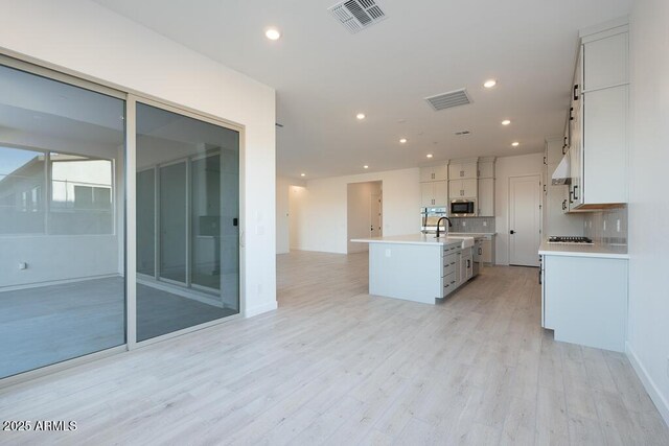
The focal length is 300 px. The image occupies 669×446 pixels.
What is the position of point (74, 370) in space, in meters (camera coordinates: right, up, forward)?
(-2.07, -1.17, 2.37)

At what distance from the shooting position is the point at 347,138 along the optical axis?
6320mm

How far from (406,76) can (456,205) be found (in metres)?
5.14

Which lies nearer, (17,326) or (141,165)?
(17,326)

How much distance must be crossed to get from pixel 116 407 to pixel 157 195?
6.03 ft

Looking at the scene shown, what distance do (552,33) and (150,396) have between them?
4.53 metres

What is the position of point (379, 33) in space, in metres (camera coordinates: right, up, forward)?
(0.43, 1.81, 2.85)

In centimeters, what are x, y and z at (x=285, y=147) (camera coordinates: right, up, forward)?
(-116, 179, 707)

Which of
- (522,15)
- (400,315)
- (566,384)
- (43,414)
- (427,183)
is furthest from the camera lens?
(427,183)

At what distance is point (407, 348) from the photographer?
2.79m

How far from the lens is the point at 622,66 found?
2.60 metres

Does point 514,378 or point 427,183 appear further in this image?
point 427,183

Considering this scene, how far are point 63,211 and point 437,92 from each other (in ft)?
14.2

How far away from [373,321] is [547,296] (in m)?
1.83

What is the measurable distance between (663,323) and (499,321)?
5.93ft

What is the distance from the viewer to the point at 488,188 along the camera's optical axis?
7.95 m

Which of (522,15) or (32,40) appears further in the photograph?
(522,15)

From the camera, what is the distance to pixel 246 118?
12.0ft

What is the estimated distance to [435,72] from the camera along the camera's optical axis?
11.7ft

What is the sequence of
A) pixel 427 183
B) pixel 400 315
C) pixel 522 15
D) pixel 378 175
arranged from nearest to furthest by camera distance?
1. pixel 522 15
2. pixel 400 315
3. pixel 427 183
4. pixel 378 175

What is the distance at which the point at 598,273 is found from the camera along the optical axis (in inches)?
109

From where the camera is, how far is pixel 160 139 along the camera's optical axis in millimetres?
2996

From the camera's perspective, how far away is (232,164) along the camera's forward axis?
3596 millimetres
